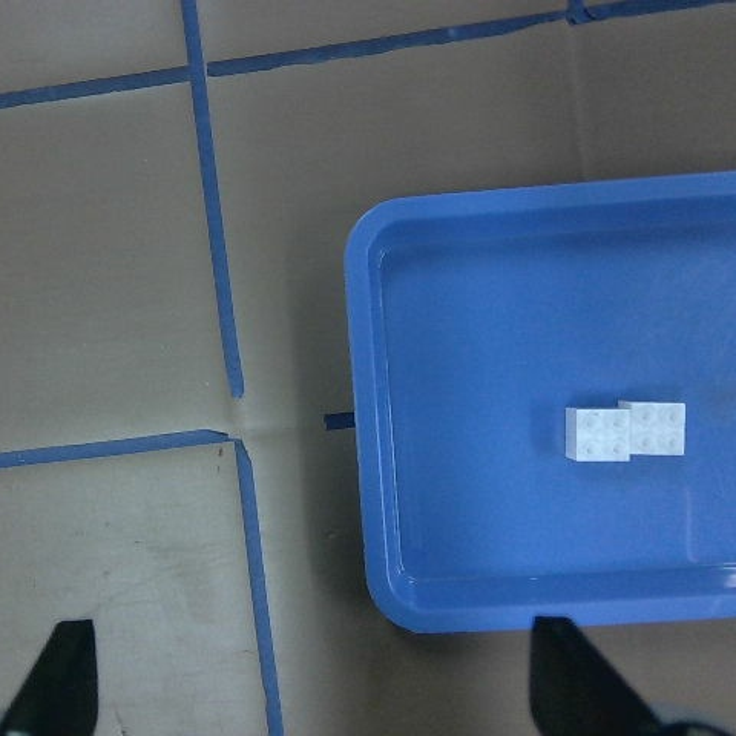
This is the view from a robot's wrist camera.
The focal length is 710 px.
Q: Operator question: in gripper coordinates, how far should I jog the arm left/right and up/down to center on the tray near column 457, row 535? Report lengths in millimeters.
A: Go 115 mm right and 82 mm down.
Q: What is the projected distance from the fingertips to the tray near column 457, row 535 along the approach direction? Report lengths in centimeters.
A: Roughly 29.5 cm.
